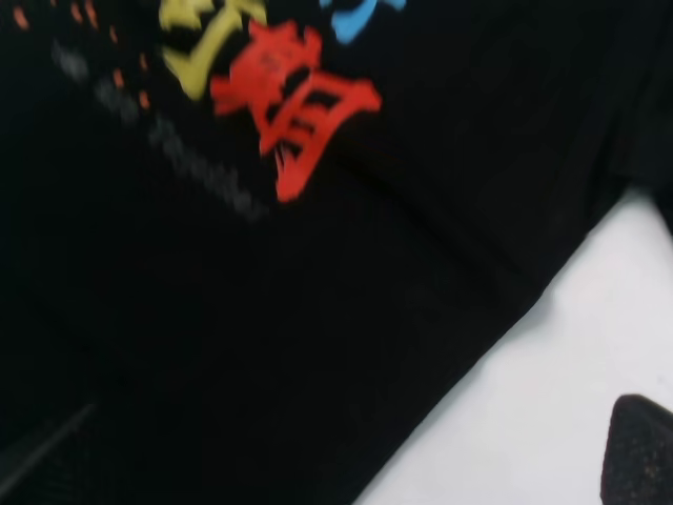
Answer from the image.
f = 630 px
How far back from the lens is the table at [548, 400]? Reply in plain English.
The distance from the camera to the table at [548, 400] is 276 mm.
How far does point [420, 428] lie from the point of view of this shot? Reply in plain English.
From the look of it, point [420, 428] is 282 mm from the camera.
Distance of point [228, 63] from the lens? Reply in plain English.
In this image, the depth of point [228, 63] is roughly 292 mm.
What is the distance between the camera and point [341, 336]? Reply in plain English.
The camera sees point [341, 336] at a depth of 285 mm.
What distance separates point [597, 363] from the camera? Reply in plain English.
Point [597, 363] has a depth from the camera of 274 mm.
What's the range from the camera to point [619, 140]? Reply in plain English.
Relative to the camera, point [619, 140] sits at a depth of 272 mm.
